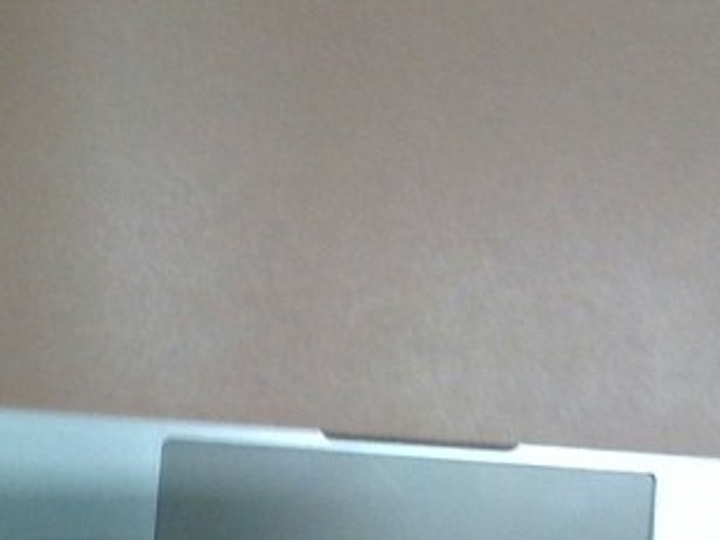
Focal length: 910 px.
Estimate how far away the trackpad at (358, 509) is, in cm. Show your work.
Physical span ≈ 13.5 cm
Endpoints: (160, 496), (650, 529)
Span in the image = √((650 - 160)² + (529 - 496)²) = 491 px
Depth = focal length · physical span / span in the image = 910 · 13.5 / 491 = 25.0 cm
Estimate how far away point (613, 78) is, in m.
0.267
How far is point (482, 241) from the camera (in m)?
0.258
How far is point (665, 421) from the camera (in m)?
0.265
